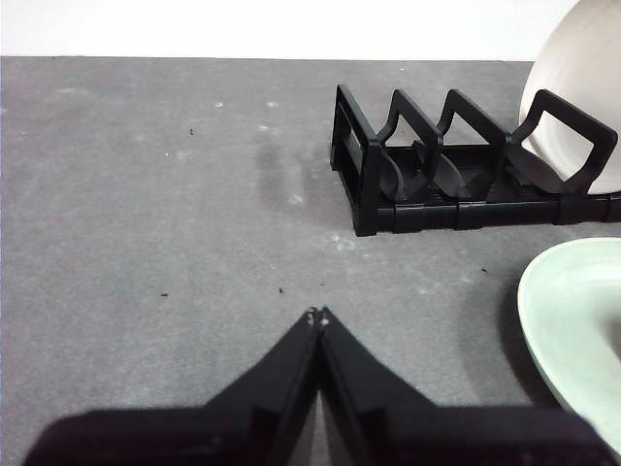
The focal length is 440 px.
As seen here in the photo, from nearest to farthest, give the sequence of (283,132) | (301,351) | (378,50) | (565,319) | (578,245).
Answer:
(301,351), (565,319), (578,245), (283,132), (378,50)

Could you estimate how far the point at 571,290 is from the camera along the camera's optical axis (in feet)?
0.95

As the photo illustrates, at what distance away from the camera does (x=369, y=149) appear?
300 millimetres

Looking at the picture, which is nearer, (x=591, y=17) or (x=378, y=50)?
(x=591, y=17)

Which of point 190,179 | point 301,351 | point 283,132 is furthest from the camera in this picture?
point 283,132

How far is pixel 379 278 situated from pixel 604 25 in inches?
12.48

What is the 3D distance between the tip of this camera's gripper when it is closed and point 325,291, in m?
0.16

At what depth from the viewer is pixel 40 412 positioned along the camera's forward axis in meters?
0.21

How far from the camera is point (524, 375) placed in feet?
0.80

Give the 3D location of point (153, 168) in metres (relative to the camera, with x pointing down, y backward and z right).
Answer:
(-0.059, -0.401, -0.149)

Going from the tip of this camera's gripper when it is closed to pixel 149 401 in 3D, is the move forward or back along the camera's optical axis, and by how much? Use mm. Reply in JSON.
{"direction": "forward", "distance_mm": 88}

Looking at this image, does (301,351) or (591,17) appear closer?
(301,351)

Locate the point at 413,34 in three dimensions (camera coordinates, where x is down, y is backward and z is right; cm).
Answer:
(-32.0, -71.0, 15.4)

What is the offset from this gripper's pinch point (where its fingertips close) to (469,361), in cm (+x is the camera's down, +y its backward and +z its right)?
(4.6, -11.7, 8.5)

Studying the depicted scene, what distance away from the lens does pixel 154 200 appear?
36.1 centimetres

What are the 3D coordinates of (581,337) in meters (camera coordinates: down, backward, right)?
(0.062, -0.263, 0.157)

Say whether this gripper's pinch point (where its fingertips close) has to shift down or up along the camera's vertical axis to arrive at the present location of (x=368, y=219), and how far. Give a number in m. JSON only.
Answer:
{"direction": "up", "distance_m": 0.037}

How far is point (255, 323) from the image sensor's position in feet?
0.86

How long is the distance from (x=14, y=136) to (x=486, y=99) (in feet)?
1.83

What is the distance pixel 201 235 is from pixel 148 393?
131mm

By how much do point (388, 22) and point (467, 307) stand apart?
21.97 inches

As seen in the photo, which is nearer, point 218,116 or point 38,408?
point 38,408

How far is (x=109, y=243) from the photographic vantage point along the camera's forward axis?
31.5 centimetres

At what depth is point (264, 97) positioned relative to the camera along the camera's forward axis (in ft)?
1.83

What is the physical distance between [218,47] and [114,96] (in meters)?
0.21

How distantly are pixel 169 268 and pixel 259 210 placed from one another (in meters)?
0.09

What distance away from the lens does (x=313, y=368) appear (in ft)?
0.37
